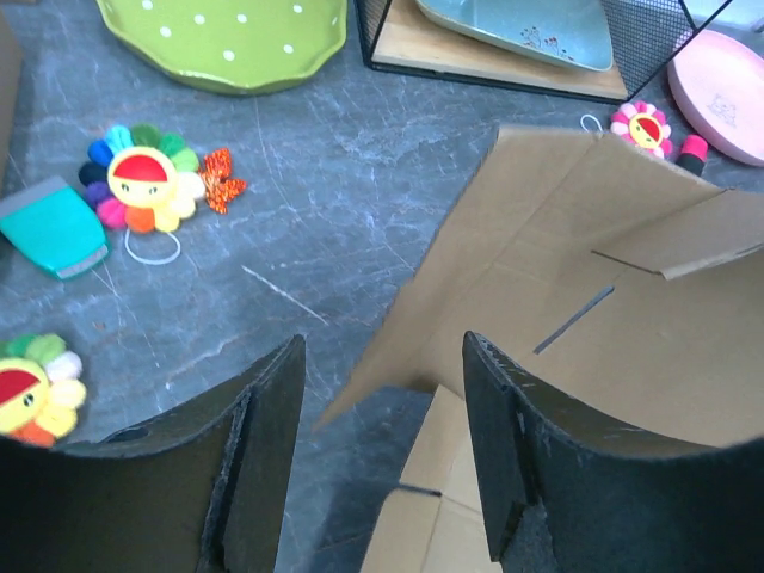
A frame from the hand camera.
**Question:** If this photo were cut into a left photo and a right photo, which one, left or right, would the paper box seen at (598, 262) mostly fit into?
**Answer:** Right.

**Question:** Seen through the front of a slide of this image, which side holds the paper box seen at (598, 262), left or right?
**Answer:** Right.

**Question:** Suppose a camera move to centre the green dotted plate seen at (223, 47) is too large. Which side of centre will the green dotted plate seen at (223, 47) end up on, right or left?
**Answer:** Right.

